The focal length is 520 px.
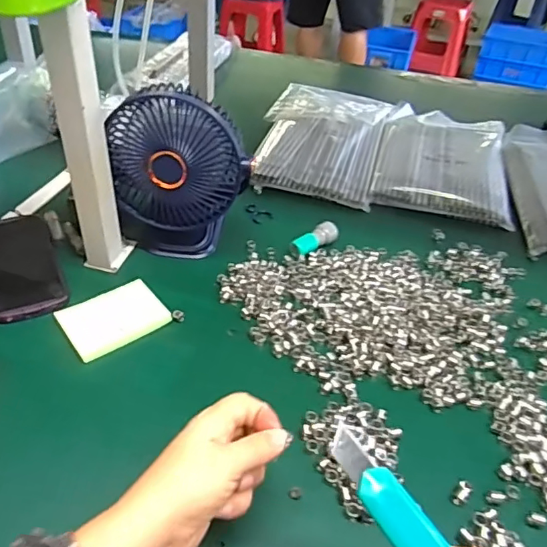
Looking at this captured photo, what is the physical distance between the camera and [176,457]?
29.8 cm

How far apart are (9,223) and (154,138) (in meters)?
0.235

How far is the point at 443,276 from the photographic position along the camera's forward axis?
2.013ft

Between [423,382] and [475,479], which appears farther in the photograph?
[423,382]

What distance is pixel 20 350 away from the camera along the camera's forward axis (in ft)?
1.599

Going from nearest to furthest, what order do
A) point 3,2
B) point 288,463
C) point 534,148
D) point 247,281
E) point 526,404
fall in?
point 3,2 < point 288,463 < point 526,404 < point 247,281 < point 534,148

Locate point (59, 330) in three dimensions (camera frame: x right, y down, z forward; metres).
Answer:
(-0.209, 0.056, 0.498)

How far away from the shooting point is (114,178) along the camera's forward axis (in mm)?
543

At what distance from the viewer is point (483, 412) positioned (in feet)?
1.556

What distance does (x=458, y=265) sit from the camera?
24.97 inches

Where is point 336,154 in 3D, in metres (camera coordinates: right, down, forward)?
(0.094, -0.178, 0.797)

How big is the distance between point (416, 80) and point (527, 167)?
0.432m

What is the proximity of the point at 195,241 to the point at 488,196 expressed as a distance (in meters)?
0.416

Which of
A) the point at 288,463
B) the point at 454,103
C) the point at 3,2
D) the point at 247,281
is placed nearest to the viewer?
the point at 3,2

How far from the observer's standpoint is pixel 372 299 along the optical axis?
1.860ft

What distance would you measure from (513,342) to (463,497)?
20.3 centimetres

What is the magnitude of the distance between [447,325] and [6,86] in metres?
0.695

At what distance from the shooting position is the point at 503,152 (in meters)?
0.855

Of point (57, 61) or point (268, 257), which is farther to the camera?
point (268, 257)

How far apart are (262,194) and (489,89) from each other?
68.4 cm

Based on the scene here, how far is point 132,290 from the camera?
53.7 centimetres

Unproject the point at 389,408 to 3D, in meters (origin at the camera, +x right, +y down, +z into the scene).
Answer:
(0.100, 0.117, 0.462)

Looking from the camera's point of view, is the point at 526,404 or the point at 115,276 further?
the point at 115,276
